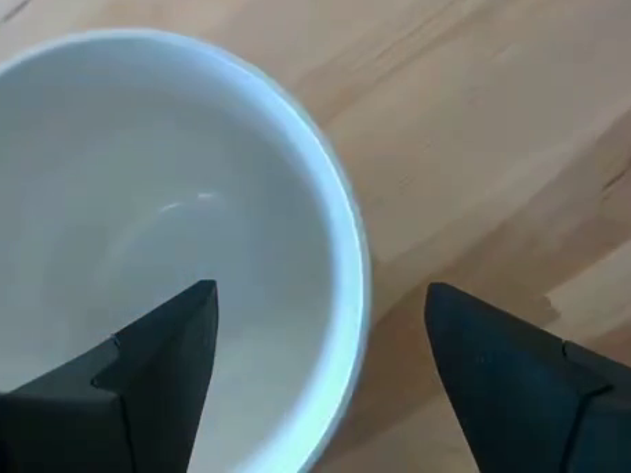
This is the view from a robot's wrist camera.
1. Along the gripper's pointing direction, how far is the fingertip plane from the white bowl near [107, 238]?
Roughly 8.8 cm.
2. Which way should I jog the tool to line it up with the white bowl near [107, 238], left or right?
Left.
